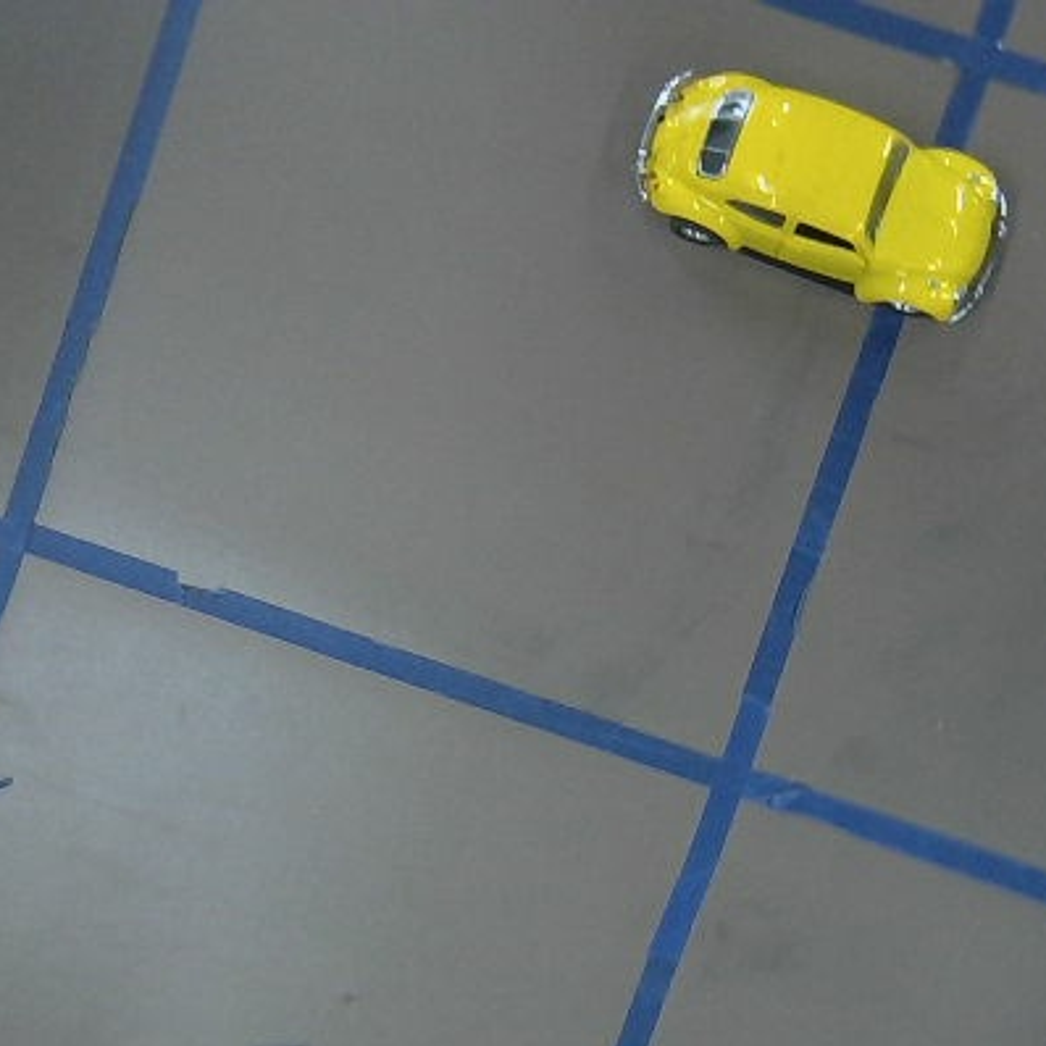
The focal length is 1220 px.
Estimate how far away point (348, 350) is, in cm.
39.2
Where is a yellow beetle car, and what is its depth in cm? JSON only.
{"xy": [776, 172], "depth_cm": 35.3}
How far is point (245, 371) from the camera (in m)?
0.393
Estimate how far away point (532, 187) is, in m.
0.388
